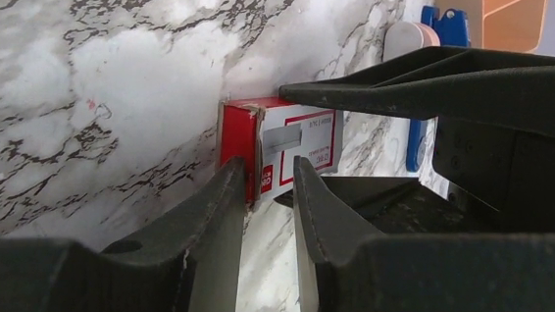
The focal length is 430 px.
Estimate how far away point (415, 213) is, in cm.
16.4
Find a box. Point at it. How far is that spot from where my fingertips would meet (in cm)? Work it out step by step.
Where the fingertips would meet: pixel (268, 166), depth ≈ 14.9 cm
Box: pixel (275, 130), depth ≈ 15.5 cm
Forward = object depth - fingertip depth = 15.5 - 14.9 = 0.6 cm
Right of the fingertips ≈ 0.2 cm
Down from the fingertips ≈ -1.2 cm
Distance = √(forward² + right² + down²) = √(0.6² + 0.2² + (-1.2)²) = 1.4 cm
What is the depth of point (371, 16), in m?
0.263
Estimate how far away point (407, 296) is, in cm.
3.1
